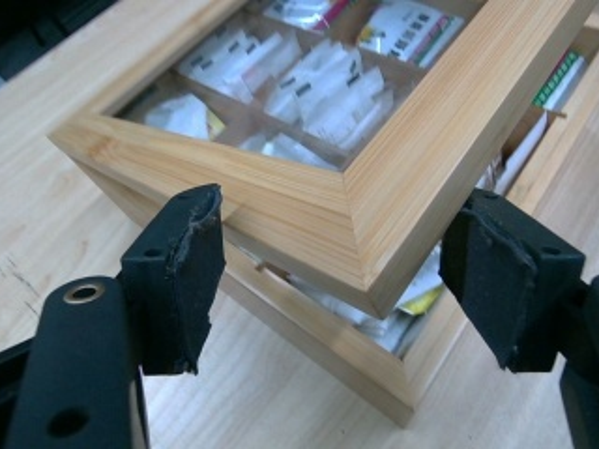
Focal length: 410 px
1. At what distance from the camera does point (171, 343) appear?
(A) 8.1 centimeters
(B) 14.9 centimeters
A
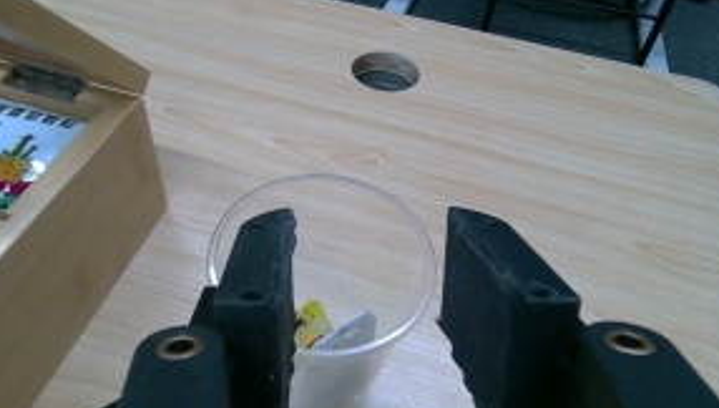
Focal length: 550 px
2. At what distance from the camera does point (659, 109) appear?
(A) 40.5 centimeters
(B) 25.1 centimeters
A
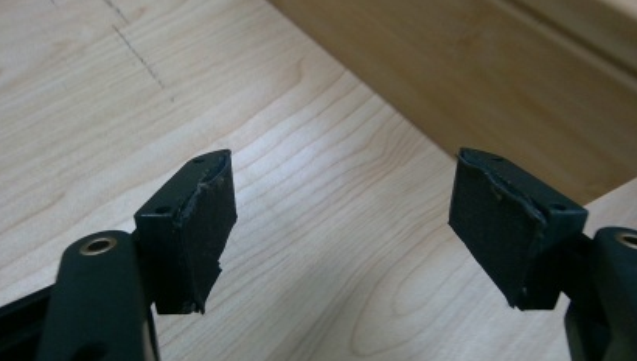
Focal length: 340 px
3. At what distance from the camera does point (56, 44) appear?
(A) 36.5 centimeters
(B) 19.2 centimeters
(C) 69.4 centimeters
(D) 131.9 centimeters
B
